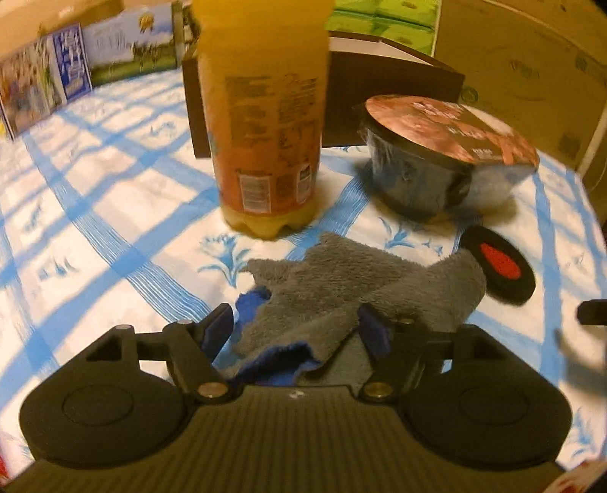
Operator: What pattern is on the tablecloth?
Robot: It has crossing blue stripes and small blue plant-like motifs on white.
Operator: For the spot at (316, 131) and the blue-checked tablecloth at (113, 197), whose distance to the camera is larger?
Robot: blue-checked tablecloth at (113, 197)
Operator: Report the depth value at the grey fleecy cloth at (341, 288). (Unit: metres) Leave out the unit.
Robot: 0.150
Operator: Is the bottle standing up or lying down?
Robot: The bottle is standing upright on the table.
Operator: Report the depth value at the spot at (382, 187). (Unit: metres) Leave out the unit.
Robot: 0.247
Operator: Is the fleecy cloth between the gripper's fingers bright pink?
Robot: No, it's grey with some blue.
Operator: Next: the dark brown box at (383, 76) or the orange juice bottle at (265, 125), which is closer to the camera?
Robot: orange juice bottle
